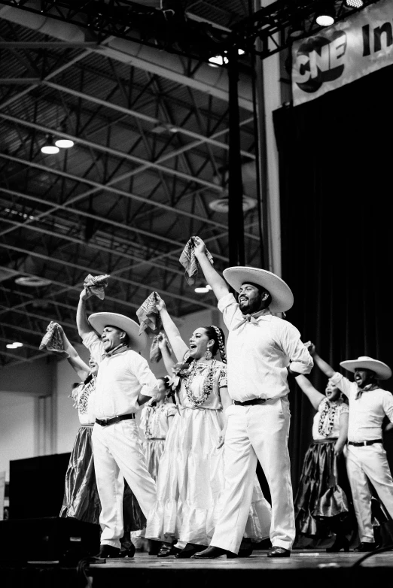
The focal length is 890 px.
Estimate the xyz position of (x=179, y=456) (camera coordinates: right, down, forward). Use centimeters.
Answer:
(-10, 99, 539)

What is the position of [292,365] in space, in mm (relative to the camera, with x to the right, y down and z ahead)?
(465, 344, 4285)

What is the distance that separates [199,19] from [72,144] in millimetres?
3669

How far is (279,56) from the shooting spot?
385 inches

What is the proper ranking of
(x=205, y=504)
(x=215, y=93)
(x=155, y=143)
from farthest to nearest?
(x=155, y=143), (x=215, y=93), (x=205, y=504)

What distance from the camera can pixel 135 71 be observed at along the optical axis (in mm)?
13094

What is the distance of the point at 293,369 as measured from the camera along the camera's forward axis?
4258 millimetres

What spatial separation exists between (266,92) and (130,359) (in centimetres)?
521

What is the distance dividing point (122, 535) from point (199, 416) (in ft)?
2.76

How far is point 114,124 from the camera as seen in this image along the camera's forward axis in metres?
14.4

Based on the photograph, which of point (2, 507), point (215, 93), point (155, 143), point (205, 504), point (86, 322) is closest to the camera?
point (205, 504)

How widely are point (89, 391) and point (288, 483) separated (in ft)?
8.46

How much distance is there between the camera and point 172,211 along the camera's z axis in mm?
17281

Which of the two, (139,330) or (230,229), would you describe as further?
(230,229)

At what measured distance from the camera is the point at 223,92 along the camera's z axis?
12.3 meters

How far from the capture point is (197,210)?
16.6 metres

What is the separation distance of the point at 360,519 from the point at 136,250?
1212 cm

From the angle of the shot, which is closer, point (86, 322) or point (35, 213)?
point (86, 322)

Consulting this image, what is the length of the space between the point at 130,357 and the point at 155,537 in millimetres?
1113

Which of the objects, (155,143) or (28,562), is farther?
(155,143)

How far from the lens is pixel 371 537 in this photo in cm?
710

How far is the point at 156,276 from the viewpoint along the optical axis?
20.7 m

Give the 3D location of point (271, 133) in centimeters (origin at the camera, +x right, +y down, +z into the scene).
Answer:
(82, -177, 973)
